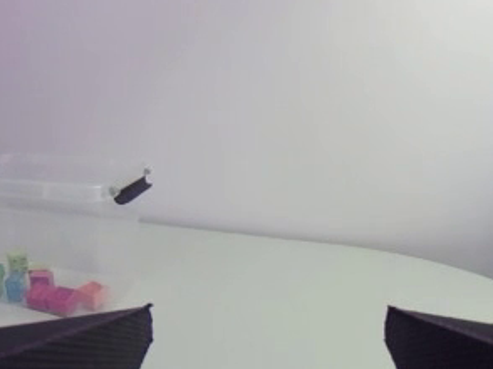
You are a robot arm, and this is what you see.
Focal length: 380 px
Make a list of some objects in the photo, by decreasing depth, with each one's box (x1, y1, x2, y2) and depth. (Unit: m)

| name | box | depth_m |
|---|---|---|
| pink cube | [27, 283, 54, 310] | 0.415 |
| pink cube | [47, 287, 77, 315] | 0.414 |
| blue cube | [5, 272, 27, 302] | 0.411 |
| pink cube | [77, 282, 109, 310] | 0.409 |
| pink cube | [29, 268, 54, 287] | 0.404 |
| green cube | [7, 250, 29, 275] | 0.398 |

